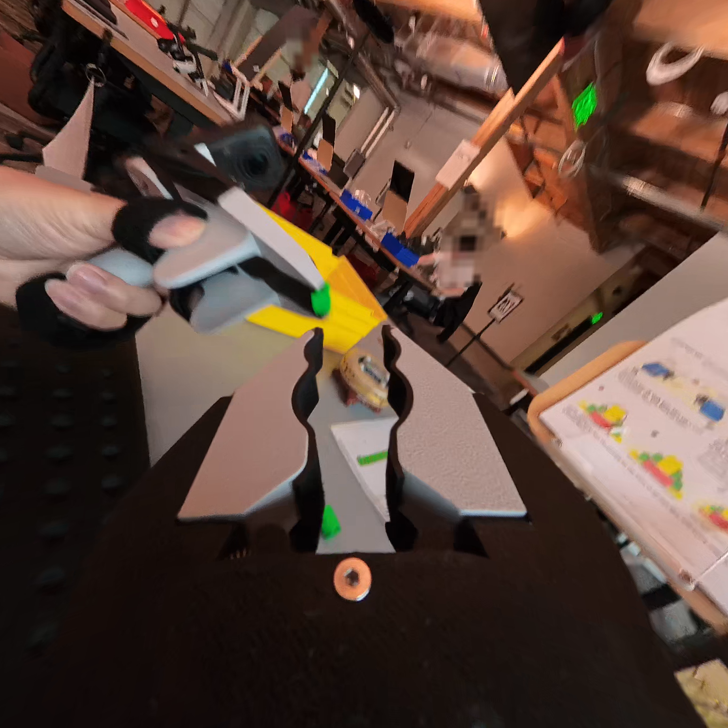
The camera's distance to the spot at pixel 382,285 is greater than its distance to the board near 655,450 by 368.3 cm.
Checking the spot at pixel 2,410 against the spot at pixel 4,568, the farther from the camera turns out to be the spot at pixel 2,410.
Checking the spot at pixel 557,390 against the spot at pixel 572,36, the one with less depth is the spot at pixel 557,390.
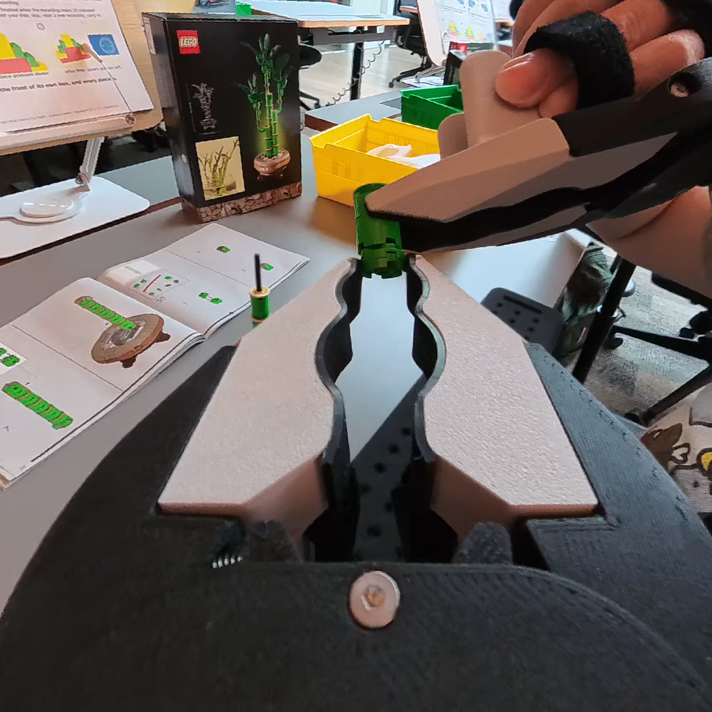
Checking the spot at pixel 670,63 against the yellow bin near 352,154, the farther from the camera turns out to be the yellow bin near 352,154.
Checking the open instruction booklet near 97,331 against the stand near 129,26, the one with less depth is the open instruction booklet.
